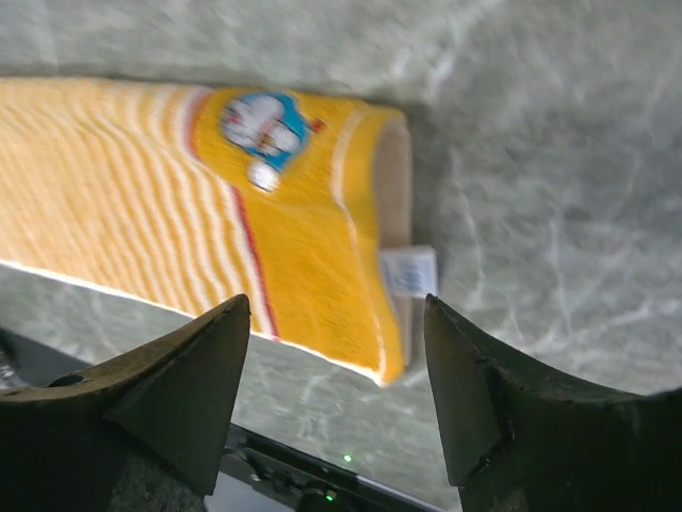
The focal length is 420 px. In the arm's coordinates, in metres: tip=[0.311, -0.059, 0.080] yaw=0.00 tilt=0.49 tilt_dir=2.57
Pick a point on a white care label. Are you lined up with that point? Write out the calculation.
White care label: at (408, 267)
Going straight down, the gripper lands at: (379, 242)
Gap right in the image ~ 0.010 m
Gap up in the image ~ -0.021 m
Image right, in the arm's axes = (cos(yaw), sin(yaw)) = (cos(0.00), sin(0.00)) = (1.000, 0.000)
Image up, in the arm's axes = (-sin(yaw), cos(yaw)) = (0.000, 1.000)
Move = gap right * image right + gap up * image up = 0.010 * (1.000, 0.000) + (-0.021) * (0.000, 1.000) = (0.010, -0.021) m
Goal = tip + move = (0.311, -0.059) + (0.010, -0.021) = (0.321, -0.080) m
Length of the move = sqrt(0.010**2 + (-0.021)**2) = 0.023 m
Lined up (within 0.02 m)? 0.023 >= 0.02, so no
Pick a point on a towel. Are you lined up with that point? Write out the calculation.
Towel: at (178, 197)
Going straight down, the gripper lands at: (379, 242)
Gap right in the image ~ -0.130 m
Gap up in the image ~ -0.012 m, after correcting for the viewing angle (in raw pixels, the point is above the landing spot)
Image right, in the arm's axes = (cos(yaw), sin(yaw)) = (cos(0.00), sin(0.00)) = (1.000, 0.000)
Image up, in the arm's axes = (-sin(yaw), cos(yaw)) = (0.000, 1.000)
Move = gap right * image right + gap up * image up = -0.130 * (1.000, 0.000) + (-0.012) * (0.000, 1.000) = (-0.130, -0.012) m
Goal = tip + move = (0.311, -0.059) + (-0.130, -0.012) = (0.181, -0.071) m
Length of the move = sqrt((-0.130)**2 + (-0.012)**2) = 0.131 m
Lined up (within 0.02 m)? 0.131 >= 0.02, so no
